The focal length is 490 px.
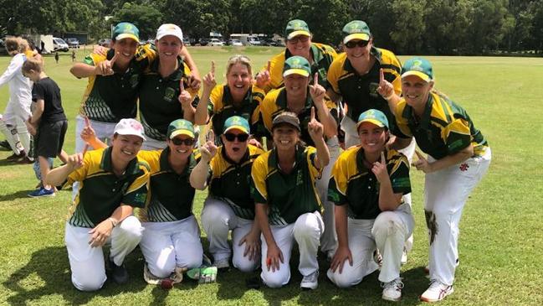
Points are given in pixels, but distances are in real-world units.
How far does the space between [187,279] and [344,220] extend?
72.0 inches

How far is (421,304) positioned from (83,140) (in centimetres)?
422

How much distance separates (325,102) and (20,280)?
156 inches

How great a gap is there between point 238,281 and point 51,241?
109 inches

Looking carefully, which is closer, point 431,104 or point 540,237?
point 431,104

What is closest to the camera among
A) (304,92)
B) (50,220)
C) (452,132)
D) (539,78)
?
(452,132)

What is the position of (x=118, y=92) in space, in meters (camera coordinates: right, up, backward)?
(-1.98, 0.78, -6.34)

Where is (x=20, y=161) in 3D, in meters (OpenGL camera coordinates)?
(-5.91, -0.20, -11.52)

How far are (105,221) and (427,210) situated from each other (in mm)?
3401

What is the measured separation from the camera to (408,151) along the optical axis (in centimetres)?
608

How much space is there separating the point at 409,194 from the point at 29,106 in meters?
9.09

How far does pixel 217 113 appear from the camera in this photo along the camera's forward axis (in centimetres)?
614

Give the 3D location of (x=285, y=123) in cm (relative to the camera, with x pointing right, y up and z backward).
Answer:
(15, 30, -509)

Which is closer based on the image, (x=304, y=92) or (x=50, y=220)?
(x=304, y=92)

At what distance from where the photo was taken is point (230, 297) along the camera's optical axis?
16.3ft

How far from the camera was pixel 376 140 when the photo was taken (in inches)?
193

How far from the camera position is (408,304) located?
15.6ft

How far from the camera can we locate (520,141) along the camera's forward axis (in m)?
13.1

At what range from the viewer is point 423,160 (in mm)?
4781

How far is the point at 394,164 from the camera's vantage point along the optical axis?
5.00 metres

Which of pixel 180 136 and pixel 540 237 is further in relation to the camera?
pixel 540 237

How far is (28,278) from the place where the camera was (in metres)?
5.33

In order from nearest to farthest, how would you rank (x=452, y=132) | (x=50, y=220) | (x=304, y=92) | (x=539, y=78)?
(x=452, y=132)
(x=304, y=92)
(x=50, y=220)
(x=539, y=78)
